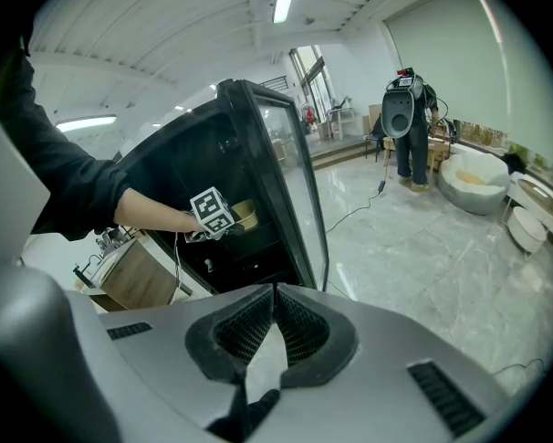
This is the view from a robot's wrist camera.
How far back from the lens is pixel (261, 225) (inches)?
19.3in
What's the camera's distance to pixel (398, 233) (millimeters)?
943mm
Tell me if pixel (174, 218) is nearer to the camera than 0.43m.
Yes
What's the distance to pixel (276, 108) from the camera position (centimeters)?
35.9cm
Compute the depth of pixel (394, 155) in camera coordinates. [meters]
1.998m
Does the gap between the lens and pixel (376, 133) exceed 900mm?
Yes
